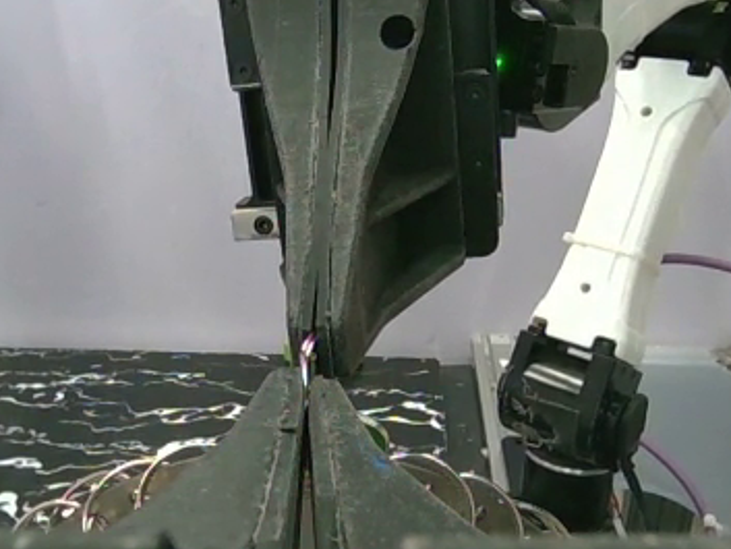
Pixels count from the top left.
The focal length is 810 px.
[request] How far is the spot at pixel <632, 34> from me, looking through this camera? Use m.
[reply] 0.412 m
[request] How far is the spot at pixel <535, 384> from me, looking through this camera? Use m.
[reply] 0.529 m
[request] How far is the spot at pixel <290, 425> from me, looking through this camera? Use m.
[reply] 0.116 m
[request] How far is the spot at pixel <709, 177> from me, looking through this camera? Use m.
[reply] 0.781 m
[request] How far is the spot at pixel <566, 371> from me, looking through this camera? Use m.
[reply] 0.522 m
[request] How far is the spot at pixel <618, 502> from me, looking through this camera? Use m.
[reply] 0.623 m
